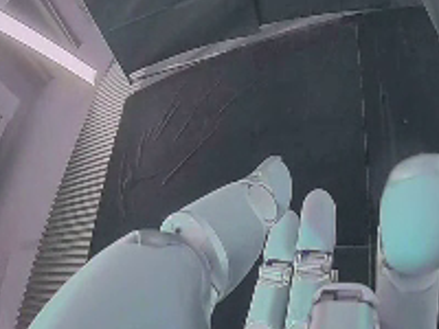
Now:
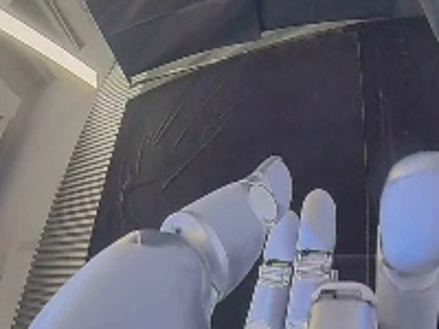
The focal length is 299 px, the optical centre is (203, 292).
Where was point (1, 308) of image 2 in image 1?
[3, 308]
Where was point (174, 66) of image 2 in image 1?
[172, 62]
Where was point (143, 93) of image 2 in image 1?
[143, 88]
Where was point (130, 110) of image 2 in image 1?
[129, 107]
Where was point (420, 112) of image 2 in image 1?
[419, 102]
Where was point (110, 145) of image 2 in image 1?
[110, 142]
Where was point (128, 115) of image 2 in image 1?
[127, 111]
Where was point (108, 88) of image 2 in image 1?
[106, 86]
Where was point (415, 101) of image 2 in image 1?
[415, 91]
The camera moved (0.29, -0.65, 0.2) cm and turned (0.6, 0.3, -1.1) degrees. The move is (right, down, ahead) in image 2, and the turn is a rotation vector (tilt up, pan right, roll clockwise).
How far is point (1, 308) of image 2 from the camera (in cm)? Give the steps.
Same point in image 1: (3, 308)
Lens distortion: too large to triangulate
Depth ≈ 154.0 cm
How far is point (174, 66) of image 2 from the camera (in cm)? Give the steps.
Same point in image 1: (172, 62)
Lens distortion: too large to triangulate
Depth ≈ 135.5 cm
